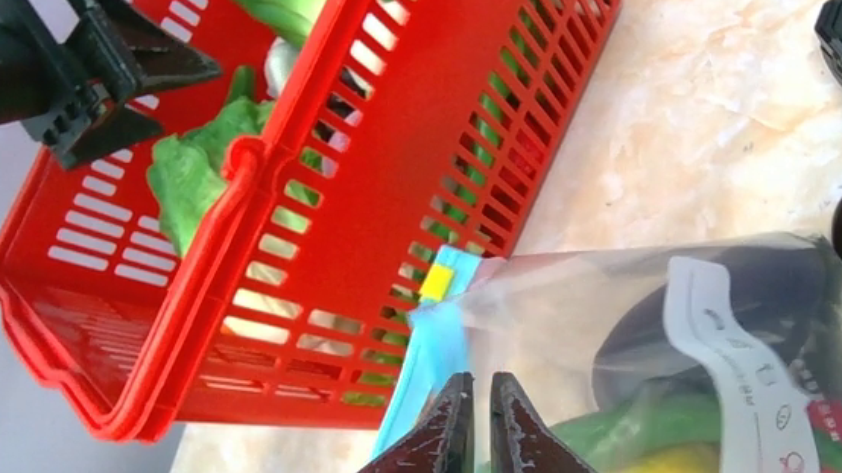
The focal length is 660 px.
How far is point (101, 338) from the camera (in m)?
0.421
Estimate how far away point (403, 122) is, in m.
0.375
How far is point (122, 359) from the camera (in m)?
0.393
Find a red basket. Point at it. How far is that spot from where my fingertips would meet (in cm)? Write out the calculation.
Where the fingertips would meet: pixel (482, 386), depth ≈ 14.9 cm
Red basket: pixel (122, 317), depth ≈ 48.9 cm
Ahead = object depth − fingertip depth = 48.9 − 14.9 = 34.0 cm
Right of the fingertips ≈ -27.9 cm
Down from the fingertips ≈ -0.4 cm
Total distance = √(ahead² + right² + down²) = √(34.0² + (-27.9)² + (-0.4)²) = 44.0 cm
